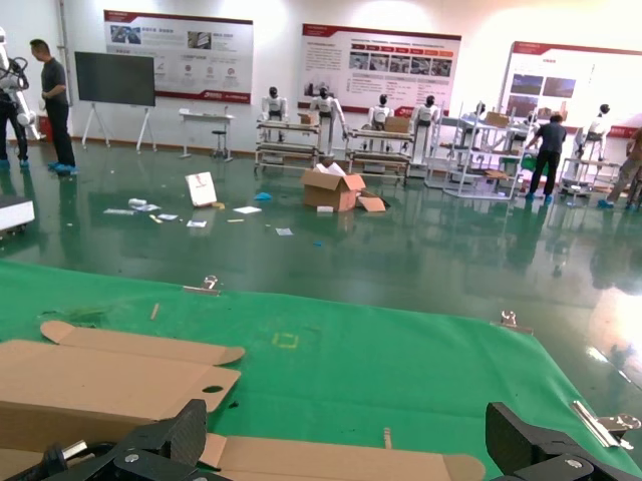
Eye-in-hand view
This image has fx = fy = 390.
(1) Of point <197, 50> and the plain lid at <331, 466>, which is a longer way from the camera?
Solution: point <197, 50>
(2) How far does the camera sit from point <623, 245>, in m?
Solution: 3.451
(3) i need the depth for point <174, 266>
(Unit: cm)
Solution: 263.7
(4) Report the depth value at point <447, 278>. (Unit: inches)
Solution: 99.1
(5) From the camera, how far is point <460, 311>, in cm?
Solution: 213.0
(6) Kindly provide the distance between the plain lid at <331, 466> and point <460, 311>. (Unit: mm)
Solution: 1881
